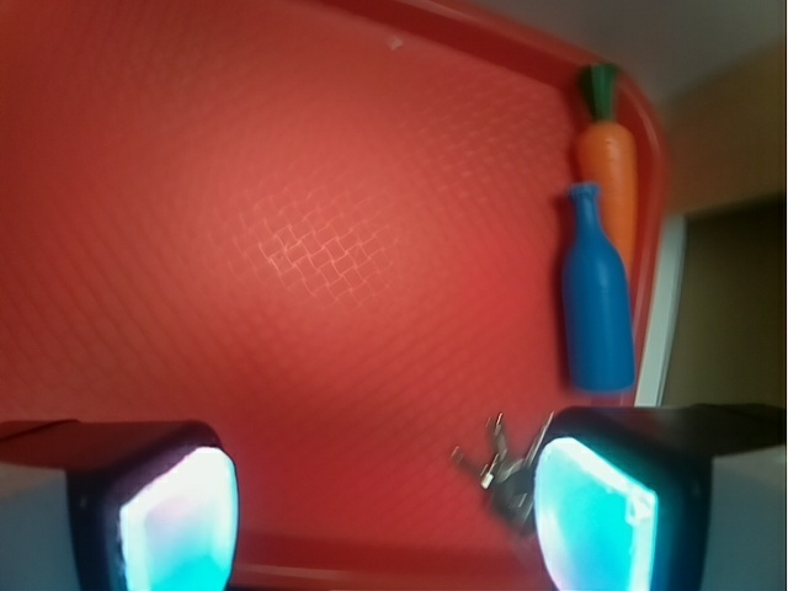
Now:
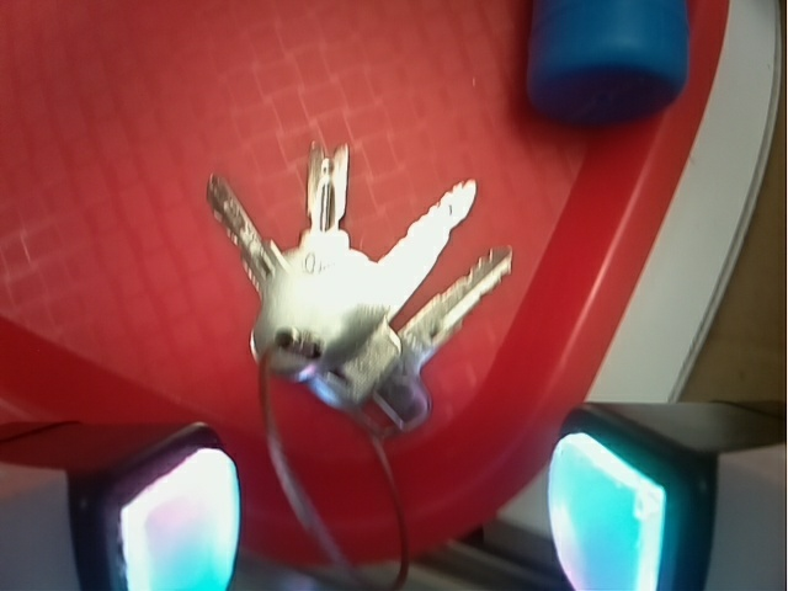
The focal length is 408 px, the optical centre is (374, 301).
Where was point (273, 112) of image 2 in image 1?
[470, 409]
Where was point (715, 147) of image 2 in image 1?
[648, 349]
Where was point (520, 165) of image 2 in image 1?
[569, 395]
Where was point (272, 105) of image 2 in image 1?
[469, 406]
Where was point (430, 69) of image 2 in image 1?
[526, 369]
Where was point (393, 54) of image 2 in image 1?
[510, 368]
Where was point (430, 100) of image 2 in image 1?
[529, 382]
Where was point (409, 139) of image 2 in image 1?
[524, 401]
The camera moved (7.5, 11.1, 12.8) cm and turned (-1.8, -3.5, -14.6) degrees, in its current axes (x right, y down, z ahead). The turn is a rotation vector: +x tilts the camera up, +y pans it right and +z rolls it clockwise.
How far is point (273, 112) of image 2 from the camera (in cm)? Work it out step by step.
Match in image 1: (470, 409)
Lens distortion: small
Without the rotation = (470, 409) rotated by (1.8, 3.5, 14.6) degrees = (466, 421)
Parallax in y = 421 - 112 = 309 px
Pixels from centre = 421 - 301 = 120 px
Depth = (focal length · move down - pixels from centre · move ahead) / parallax = (408 · 11.1 - 120 · 12.8) / 309 = (4528.8 - 1536) / 309 = 2992.8 / 309 = 9.7 cm
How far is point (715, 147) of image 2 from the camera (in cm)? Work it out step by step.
Match in image 1: (648, 349)
Lens distortion: too large to triangulate
Depth ≈ 10.8 cm
